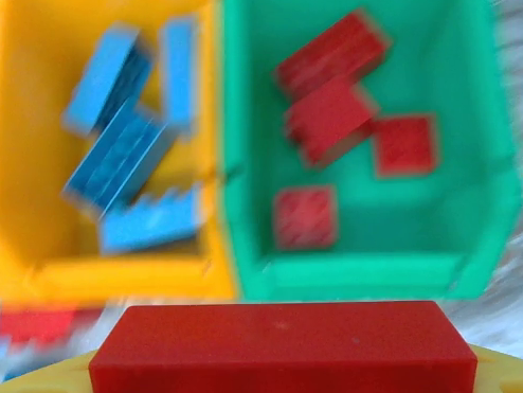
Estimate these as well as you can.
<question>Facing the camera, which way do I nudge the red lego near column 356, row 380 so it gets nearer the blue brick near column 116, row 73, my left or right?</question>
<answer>right</answer>
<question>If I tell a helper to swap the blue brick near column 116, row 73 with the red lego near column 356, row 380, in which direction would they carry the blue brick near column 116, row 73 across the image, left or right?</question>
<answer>right</answer>
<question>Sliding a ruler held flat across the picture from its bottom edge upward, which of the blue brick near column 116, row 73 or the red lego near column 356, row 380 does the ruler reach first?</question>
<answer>the red lego</answer>
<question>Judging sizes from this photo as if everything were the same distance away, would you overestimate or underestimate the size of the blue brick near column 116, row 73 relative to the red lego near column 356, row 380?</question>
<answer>underestimate</answer>
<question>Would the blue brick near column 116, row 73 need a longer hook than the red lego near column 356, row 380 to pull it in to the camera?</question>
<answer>yes</answer>
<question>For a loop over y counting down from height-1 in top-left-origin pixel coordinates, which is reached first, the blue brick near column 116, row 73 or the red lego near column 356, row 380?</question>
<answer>the red lego</answer>
